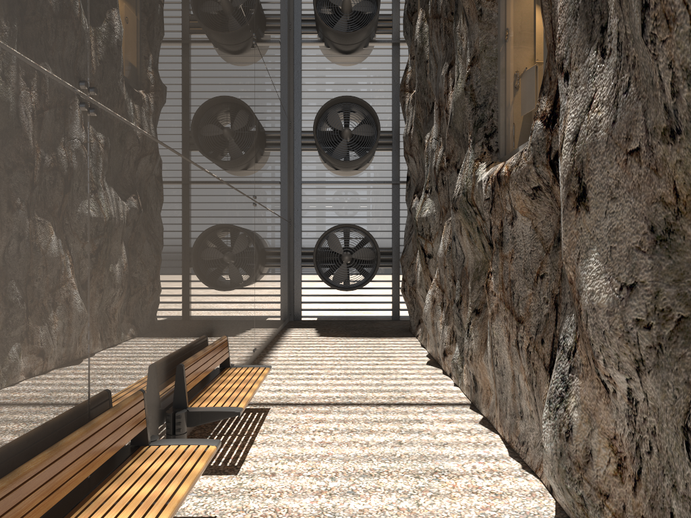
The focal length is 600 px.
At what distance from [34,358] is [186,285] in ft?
8.63

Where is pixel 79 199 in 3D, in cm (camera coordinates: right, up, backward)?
(-143, 32, -322)

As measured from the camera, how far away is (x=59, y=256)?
298cm

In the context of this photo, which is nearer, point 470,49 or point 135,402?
point 135,402

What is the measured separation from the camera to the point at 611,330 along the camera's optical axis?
2981 mm

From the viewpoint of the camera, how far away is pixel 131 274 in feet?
13.1

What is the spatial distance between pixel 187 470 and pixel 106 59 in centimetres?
246

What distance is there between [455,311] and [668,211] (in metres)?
5.09

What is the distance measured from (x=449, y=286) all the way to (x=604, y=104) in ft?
17.8

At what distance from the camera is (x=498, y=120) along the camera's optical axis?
6034 mm

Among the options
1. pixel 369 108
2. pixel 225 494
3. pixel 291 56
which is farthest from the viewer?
pixel 291 56

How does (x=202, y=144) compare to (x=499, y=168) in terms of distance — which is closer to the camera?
(x=499, y=168)

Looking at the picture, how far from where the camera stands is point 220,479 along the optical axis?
14.5 feet

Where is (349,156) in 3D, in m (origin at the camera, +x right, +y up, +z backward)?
(0.09, 2.63, -15.31)

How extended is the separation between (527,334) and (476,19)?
3.44 m

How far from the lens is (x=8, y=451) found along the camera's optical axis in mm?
2536

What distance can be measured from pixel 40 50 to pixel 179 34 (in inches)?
99.1

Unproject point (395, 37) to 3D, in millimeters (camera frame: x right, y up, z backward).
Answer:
(1306, 5757, -15542)

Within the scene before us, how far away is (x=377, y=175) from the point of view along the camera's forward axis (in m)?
15.7

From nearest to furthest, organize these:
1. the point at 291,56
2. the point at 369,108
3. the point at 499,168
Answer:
the point at 499,168
the point at 369,108
the point at 291,56

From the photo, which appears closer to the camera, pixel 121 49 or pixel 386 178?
pixel 121 49

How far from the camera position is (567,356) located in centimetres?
372

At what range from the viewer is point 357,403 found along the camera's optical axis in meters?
6.72
